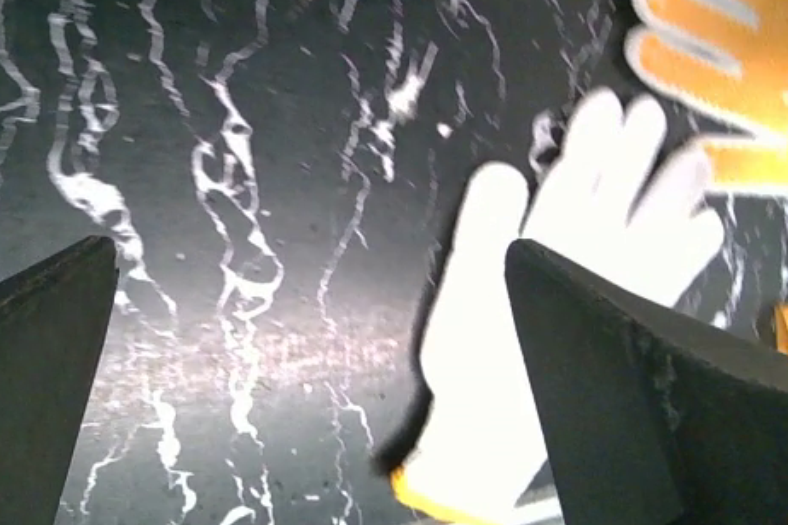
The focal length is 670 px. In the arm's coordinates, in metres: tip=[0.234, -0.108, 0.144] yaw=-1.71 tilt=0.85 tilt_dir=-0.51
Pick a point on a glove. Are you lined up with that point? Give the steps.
Glove: at (480, 452)
Going straight down, the gripper lands at: (189, 184)
Gap right in the picture ≈ 0.136 m
Gap up in the picture ≈ -0.133 m
Picture right, in the arm's axes = (cos(yaw), sin(yaw)) = (cos(-1.71), sin(-1.71)) = (-0.139, -0.990)
Picture up, in the arm's axes = (-sin(yaw), cos(yaw)) = (0.990, -0.139)
Move = gap right * picture right + gap up * picture up = 0.136 * (-0.139, -0.990) + (-0.133) * (0.990, -0.139) = (-0.151, -0.116) m
Target = tip + move = (0.234, -0.108) + (-0.151, -0.116) = (0.083, -0.224) m
Distance to move = sqrt((-0.151)^2 + (-0.116)^2) = 0.190 m
Lined up (within 0.02 m)? 0.190 >= 0.02, so no
